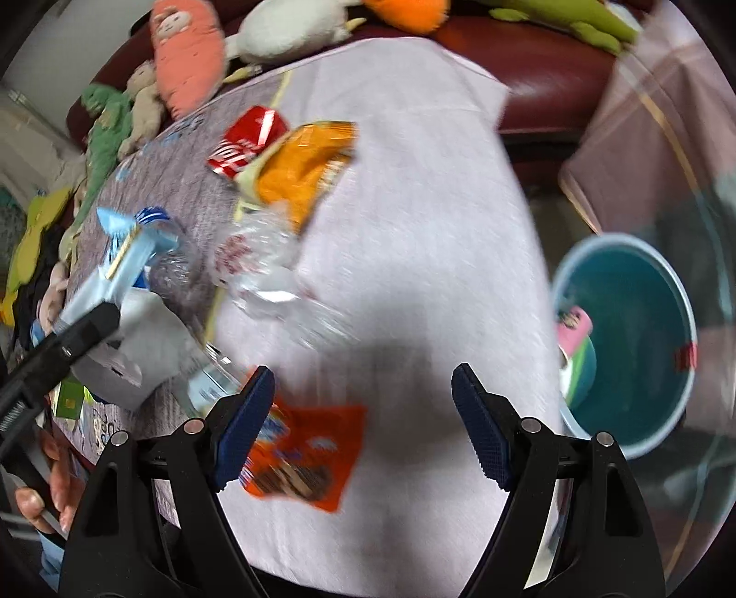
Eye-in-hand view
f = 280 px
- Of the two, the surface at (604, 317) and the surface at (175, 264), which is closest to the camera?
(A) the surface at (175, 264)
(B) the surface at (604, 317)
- A
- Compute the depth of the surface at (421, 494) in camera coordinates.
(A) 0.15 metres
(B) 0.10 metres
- A
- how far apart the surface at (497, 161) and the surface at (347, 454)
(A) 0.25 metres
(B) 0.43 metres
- A
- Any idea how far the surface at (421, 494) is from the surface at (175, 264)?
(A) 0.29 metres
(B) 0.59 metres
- A
